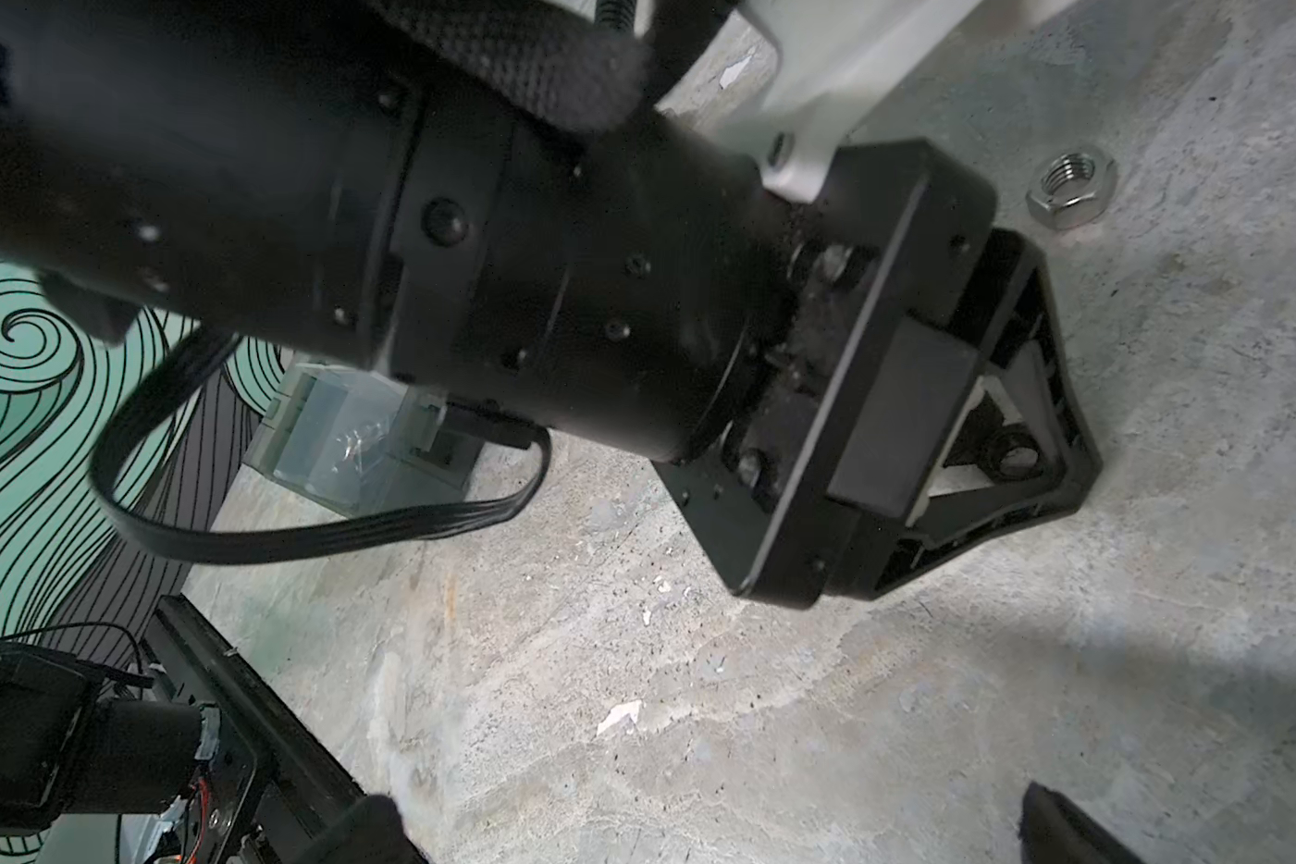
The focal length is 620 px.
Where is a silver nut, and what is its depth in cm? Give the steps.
Location: (1072, 189)
Edges: (1043, 167), (1105, 208)
Size in the image = √((1105 - 1043)² + (208 - 167)²) = 74 px
Actual size ≈ 2.3 cm
Depth = focal length · actual size / size in the image = 620 · 2.3 / 74 = 19.3 cm
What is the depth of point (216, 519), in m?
0.670
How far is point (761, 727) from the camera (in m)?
0.196
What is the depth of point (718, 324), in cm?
10.0
